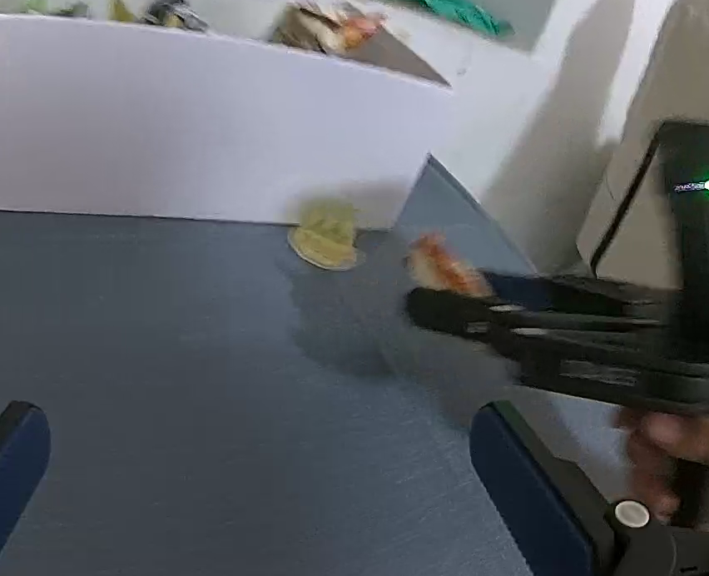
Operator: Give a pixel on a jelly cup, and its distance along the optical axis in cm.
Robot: (328, 235), 32.5 cm
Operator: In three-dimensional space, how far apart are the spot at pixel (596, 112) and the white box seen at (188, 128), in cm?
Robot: 96.4 cm.
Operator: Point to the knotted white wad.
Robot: Not in view.
